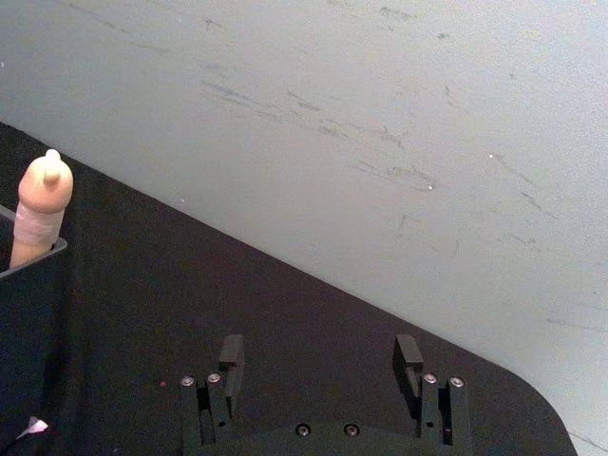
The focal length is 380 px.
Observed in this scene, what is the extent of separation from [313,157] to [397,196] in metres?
0.10

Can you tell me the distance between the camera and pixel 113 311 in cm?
31.3

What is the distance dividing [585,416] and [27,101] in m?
0.78

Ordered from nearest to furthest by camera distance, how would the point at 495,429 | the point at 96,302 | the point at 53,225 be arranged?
the point at 53,225
the point at 96,302
the point at 495,429

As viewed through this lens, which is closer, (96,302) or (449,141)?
(96,302)

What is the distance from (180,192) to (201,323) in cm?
19.6

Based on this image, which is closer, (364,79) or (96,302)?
(96,302)

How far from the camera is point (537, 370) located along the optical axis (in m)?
0.42

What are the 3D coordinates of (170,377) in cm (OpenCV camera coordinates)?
(-10.1, 11.5, 28.6)

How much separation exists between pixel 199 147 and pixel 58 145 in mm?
212

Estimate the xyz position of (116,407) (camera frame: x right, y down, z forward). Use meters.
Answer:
(-0.129, 0.125, 0.259)

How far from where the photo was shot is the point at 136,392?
0.27 meters

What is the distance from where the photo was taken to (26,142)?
47.2cm

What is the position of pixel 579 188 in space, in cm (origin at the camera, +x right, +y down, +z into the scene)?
(25.7, -3.7, 34.3)

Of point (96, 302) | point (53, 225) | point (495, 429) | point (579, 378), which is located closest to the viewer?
point (53, 225)

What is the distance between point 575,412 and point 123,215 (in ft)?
1.83

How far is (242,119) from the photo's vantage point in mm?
410

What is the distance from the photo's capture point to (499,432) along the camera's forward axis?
1.124ft

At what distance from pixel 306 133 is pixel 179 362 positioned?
9.89 inches

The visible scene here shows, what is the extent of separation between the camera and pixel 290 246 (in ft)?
1.47

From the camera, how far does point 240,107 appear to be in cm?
40.6

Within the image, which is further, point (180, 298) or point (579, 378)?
point (579, 378)

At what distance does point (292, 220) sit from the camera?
1.430 ft
